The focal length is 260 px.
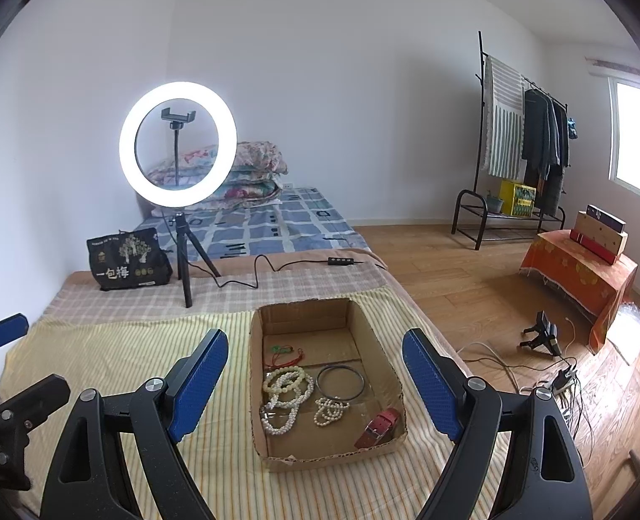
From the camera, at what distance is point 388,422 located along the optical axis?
230 mm

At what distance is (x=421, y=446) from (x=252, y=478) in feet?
0.680

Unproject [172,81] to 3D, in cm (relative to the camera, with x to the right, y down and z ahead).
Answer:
(-95.6, -117.3, 118.2)

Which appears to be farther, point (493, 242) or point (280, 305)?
point (493, 242)

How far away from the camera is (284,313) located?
423 millimetres

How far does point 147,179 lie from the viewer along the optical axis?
43.1 cm

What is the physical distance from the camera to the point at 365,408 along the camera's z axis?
0.301m

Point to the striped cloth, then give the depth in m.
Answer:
[123, 360], 0.336 m

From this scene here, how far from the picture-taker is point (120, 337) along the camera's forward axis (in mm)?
383

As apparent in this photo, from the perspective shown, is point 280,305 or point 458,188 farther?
point 458,188

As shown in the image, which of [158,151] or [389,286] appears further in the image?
[158,151]

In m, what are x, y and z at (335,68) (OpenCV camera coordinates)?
(0.111, -1.276, 1.376)

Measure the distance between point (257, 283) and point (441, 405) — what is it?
1.803 feet

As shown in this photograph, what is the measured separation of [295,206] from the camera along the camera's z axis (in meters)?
1.271

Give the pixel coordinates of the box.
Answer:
(260, 352)

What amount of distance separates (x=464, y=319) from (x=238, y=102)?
5.705ft

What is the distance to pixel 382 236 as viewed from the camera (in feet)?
5.773

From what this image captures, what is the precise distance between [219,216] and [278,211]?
276 millimetres

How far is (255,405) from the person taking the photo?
260 mm
